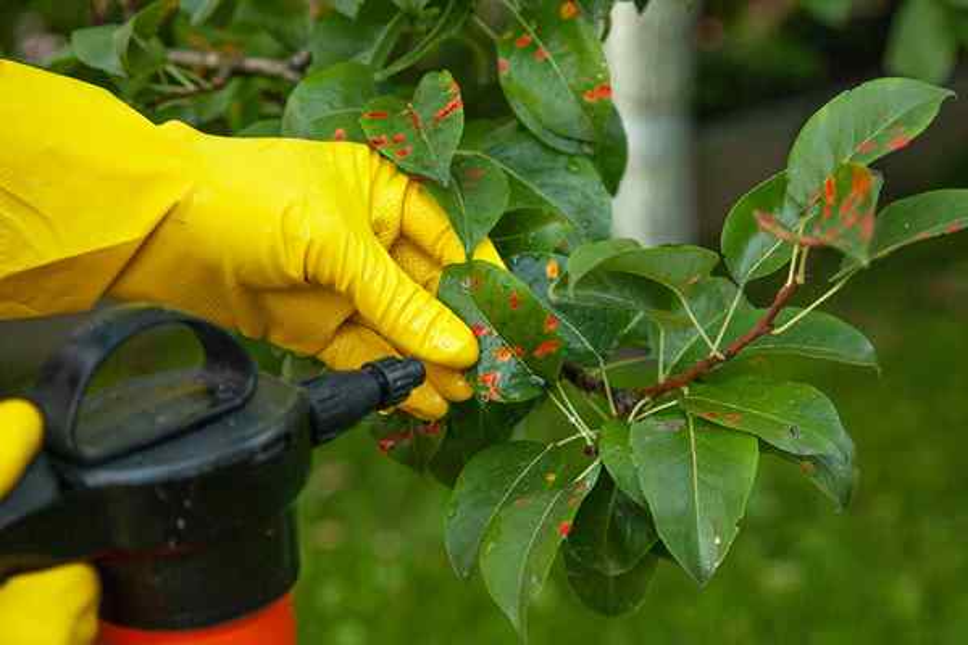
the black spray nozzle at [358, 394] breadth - 1.7 cm
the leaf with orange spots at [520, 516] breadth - 4.9 cm
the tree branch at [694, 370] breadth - 0.5 cm
